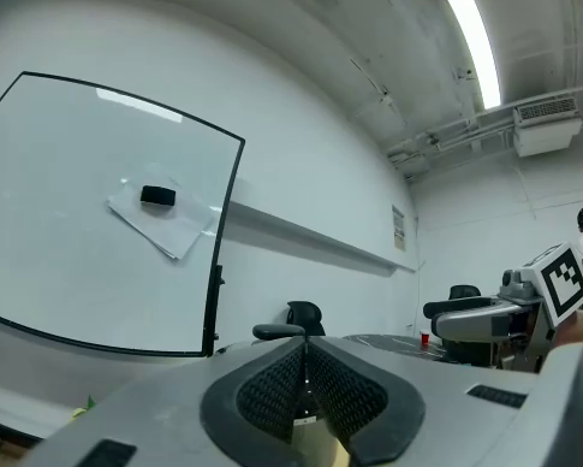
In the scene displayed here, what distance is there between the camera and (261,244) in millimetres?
1059

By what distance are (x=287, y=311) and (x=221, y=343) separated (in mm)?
440

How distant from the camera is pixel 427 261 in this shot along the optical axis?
222.7cm

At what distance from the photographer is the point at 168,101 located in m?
0.725

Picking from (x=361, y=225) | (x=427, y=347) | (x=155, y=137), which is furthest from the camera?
(x=361, y=225)

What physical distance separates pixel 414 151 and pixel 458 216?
112.4cm

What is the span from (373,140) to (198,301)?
254.8 centimetres

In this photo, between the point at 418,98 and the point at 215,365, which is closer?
the point at 215,365

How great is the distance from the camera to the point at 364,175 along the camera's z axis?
1749 millimetres

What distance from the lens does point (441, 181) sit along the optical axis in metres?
2.335

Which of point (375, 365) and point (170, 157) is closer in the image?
point (375, 365)

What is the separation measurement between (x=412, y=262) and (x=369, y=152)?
158.7 cm

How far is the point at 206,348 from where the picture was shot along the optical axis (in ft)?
1.701

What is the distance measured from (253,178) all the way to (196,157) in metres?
0.351

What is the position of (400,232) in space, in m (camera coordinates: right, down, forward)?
(1.386, -0.025, 2.091)

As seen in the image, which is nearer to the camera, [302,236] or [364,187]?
[302,236]

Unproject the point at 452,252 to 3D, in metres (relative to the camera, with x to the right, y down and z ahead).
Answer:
(2.206, 0.216, 1.972)

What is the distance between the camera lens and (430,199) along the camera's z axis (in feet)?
7.996

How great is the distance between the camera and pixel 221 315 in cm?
83.6

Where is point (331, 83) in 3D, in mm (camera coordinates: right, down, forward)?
(381, -1534, 1562)

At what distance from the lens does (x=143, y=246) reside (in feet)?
1.561

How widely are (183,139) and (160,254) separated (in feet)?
1.427

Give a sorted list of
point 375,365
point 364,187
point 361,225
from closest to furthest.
point 375,365 < point 361,225 < point 364,187
